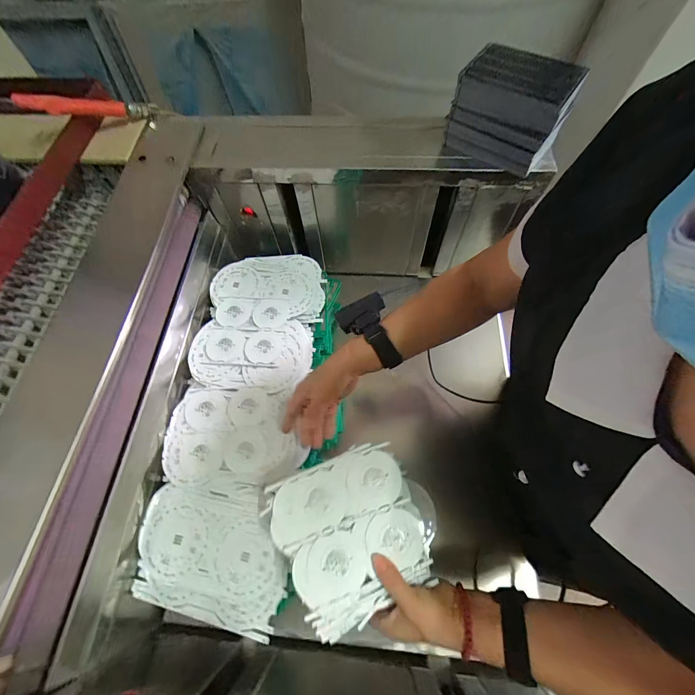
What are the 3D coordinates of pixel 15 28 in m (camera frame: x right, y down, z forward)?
(-1.236, -1.187, 1.198)

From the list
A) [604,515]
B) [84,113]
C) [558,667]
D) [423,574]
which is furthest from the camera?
[84,113]

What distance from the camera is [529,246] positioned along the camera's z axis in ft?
0.99

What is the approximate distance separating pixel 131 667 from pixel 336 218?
2.474 feet

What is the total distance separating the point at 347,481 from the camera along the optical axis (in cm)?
38.8

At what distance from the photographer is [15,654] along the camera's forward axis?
0.32m

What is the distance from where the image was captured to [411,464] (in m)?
0.82

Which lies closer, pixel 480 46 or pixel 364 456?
pixel 364 456

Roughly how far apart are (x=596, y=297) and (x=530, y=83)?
0.41 metres

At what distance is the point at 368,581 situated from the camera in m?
0.36

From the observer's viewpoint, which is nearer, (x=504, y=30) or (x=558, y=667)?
(x=558, y=667)

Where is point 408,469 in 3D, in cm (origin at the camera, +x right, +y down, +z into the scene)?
(15.6, 31.1, 82.2)

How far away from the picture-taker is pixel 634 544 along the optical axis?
182mm

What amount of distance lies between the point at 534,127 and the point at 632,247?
0.38 m

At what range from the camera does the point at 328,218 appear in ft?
2.07

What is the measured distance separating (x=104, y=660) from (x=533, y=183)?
915 mm

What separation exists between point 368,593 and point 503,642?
136 mm

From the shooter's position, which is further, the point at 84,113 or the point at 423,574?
the point at 84,113

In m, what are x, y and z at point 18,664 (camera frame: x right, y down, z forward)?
(-0.323, 0.311, 0.316)

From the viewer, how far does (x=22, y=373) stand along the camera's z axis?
460 mm

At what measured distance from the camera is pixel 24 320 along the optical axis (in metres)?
0.49

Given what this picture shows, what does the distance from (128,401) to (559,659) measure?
1.876ft

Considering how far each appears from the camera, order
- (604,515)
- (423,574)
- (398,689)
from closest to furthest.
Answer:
(604,515)
(423,574)
(398,689)
